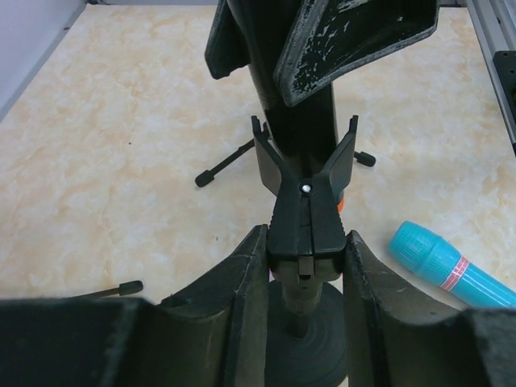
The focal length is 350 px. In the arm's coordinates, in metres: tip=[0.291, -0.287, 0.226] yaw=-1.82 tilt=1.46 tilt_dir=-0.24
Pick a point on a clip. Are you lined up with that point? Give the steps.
Clip: pixel (306, 189)
Going straight down, the gripper lands at: (305, 238)
Error right in the image: about 0.002 m
Error up in the image: about 0.017 m
Image right, in the arm's axes = (cos(yaw), sin(yaw)) = (cos(-1.82), sin(-1.82)) = (-0.247, -0.969)
Image up, in the arm's axes = (-sin(yaw), cos(yaw)) = (0.969, -0.247)
Move = error right * image right + error up * image up = 0.002 * (-0.247, -0.969) + 0.017 * (0.969, -0.247) = (0.016, -0.006) m
Goal = tip + move = (0.291, -0.287) + (0.016, -0.006) = (0.307, -0.293) m
Length of the move = sqrt(0.016^2 + (-0.006)^2) = 0.017 m
Lined up (within 0.02 m)? 0.017 < 0.02, so yes
